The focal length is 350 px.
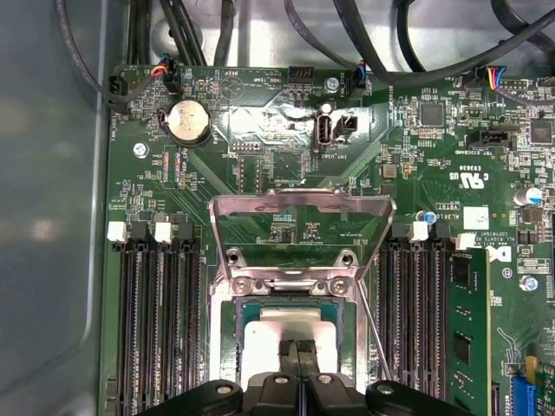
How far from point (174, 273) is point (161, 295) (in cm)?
1.2

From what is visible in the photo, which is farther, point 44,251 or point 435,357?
point 435,357

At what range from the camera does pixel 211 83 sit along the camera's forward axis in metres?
0.174

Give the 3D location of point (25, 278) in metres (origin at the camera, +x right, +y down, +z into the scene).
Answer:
(-0.086, 0.023, 0.117)

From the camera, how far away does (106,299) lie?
0.165 metres

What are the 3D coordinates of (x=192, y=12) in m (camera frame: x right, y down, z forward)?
(-0.048, -0.114, 0.193)

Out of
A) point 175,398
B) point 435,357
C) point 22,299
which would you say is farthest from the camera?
point 435,357

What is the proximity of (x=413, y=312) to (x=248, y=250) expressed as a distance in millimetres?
86

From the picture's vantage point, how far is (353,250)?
0.171 metres

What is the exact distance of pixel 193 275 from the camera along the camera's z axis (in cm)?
16.6

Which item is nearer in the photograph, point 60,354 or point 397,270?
point 60,354

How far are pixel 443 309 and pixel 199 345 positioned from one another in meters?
0.119

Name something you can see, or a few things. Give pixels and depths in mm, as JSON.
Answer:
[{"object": "socket", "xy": [228, 295], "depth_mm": 166}]

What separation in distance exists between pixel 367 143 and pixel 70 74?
0.138m

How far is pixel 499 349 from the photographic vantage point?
0.172 metres

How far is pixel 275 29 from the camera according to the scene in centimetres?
19.1

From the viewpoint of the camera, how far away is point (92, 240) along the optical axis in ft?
0.526

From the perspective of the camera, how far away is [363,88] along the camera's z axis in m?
0.176
